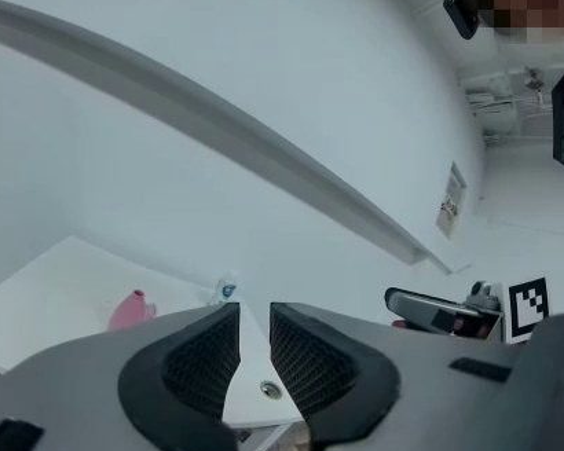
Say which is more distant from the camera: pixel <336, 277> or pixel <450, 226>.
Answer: pixel <450, 226>
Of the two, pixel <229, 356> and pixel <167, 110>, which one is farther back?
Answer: pixel <167, 110>
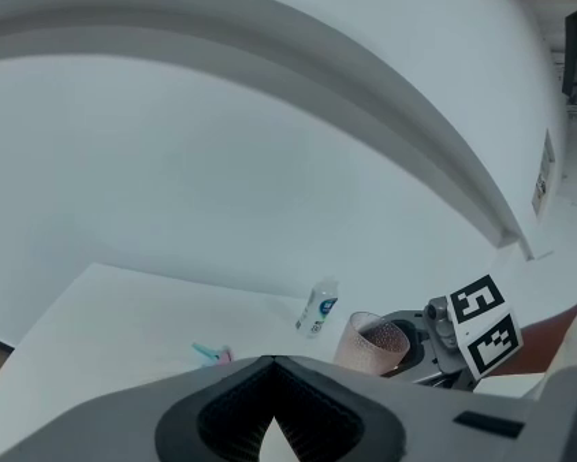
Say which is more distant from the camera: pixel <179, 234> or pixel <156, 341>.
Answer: pixel <179, 234>
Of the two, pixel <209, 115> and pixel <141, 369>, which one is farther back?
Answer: pixel <209, 115>
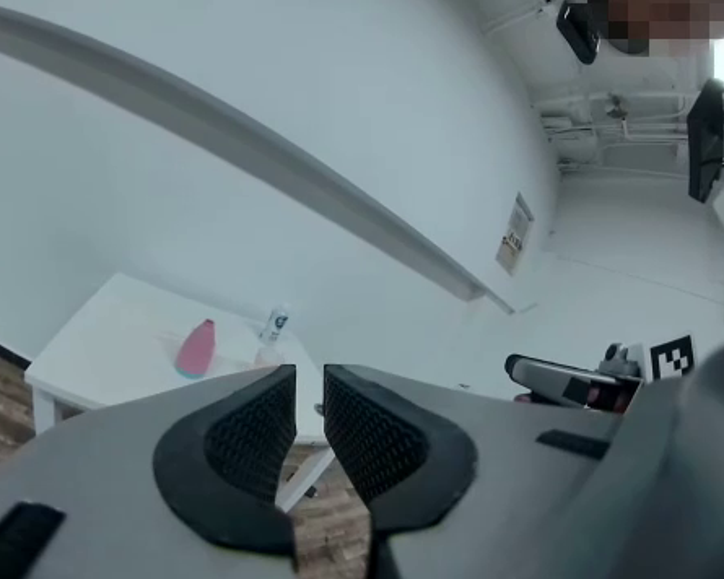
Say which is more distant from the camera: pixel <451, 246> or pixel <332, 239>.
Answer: pixel <451, 246>
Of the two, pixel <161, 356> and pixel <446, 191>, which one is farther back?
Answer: pixel <446, 191>
